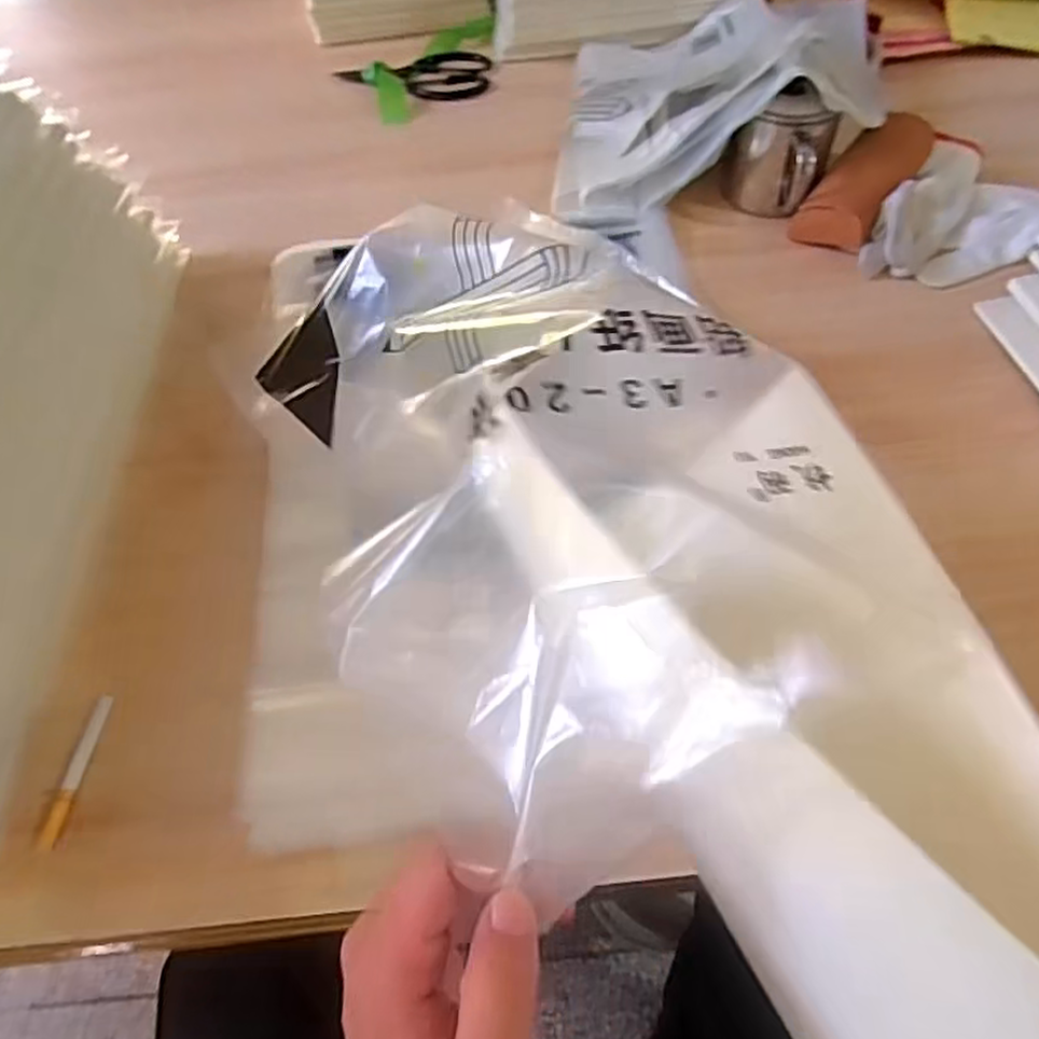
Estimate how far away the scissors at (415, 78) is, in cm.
84.7
